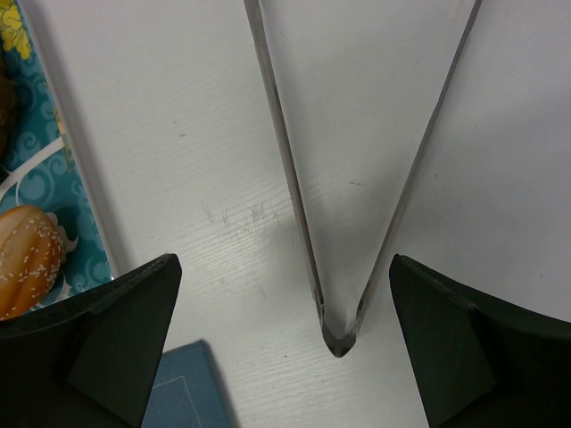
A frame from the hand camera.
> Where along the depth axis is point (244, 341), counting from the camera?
23.2 cm.
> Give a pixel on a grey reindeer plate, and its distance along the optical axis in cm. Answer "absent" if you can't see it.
absent
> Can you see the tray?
Yep.
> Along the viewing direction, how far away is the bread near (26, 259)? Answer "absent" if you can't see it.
21.6 cm.
